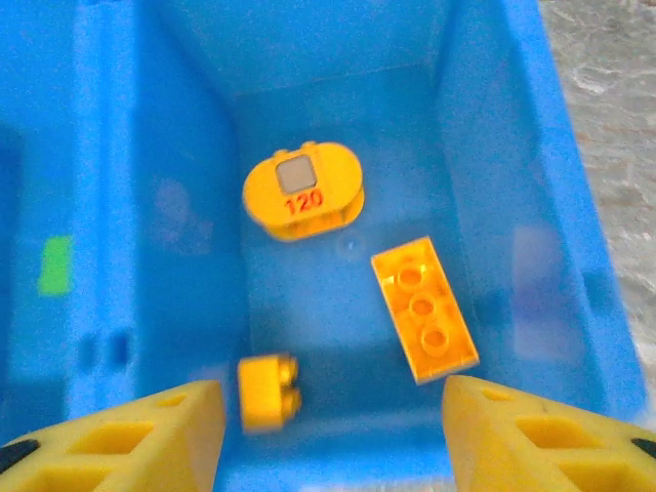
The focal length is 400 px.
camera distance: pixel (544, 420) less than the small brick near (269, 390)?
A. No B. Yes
B
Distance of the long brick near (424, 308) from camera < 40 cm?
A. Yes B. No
A
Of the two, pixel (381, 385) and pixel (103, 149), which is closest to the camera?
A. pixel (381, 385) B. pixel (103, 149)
B
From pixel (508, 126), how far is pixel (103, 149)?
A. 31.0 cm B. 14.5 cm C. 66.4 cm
B
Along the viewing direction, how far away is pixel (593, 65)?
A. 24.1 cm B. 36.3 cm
A
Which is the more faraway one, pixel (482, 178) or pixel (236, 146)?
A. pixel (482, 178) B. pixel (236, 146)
B
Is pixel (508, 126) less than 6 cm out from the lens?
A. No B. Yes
A
